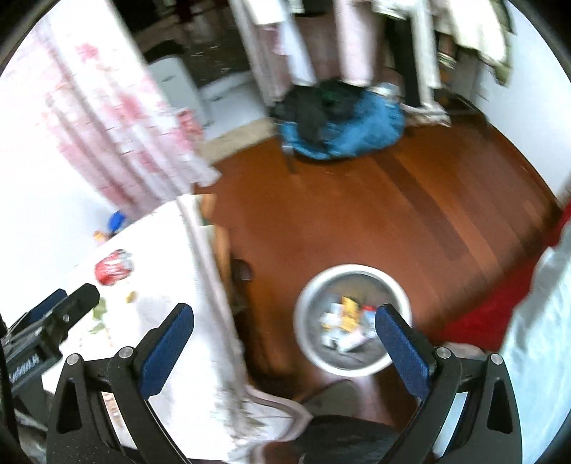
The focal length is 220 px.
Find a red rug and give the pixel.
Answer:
(496, 311)

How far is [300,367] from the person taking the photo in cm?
63.1

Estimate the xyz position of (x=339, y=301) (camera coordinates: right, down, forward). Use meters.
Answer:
(0.165, 0.175, 0.630)

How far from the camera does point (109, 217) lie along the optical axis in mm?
1111

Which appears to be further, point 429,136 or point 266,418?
point 429,136

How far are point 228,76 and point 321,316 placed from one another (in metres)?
2.46

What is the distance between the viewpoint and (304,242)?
83.7 centimetres

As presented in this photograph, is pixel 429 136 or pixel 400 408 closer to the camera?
pixel 400 408

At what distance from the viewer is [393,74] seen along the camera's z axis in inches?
35.23

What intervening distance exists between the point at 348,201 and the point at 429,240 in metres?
0.37

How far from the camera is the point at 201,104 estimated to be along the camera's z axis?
1.33m

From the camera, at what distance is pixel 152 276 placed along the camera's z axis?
0.40 m

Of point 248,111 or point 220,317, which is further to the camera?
point 248,111

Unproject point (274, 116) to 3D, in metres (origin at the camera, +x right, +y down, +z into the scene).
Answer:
(-0.046, -0.637, 0.983)

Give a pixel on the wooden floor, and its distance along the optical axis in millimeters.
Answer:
[410,214], 776 millimeters

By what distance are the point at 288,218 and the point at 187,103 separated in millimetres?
1217

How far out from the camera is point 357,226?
81.3 cm

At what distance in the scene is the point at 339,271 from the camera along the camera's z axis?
47.7cm

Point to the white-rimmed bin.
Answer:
(352, 321)
